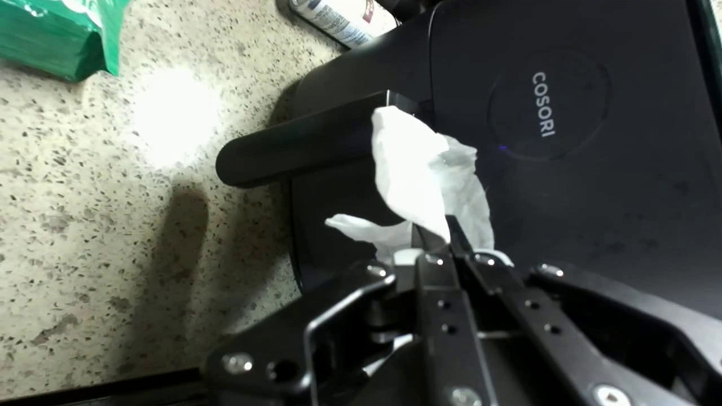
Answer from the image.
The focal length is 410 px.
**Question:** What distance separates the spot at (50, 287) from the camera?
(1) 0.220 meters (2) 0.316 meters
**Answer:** 1

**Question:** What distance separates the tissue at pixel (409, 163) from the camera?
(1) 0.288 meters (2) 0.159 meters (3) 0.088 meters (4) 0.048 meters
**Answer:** 2

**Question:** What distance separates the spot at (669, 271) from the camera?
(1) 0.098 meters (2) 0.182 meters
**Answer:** 2

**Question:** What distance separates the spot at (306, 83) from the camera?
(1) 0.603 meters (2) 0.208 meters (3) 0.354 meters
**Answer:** 3

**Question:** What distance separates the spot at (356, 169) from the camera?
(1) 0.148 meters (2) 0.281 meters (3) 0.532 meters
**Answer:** 2

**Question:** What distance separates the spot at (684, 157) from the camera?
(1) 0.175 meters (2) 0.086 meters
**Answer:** 1

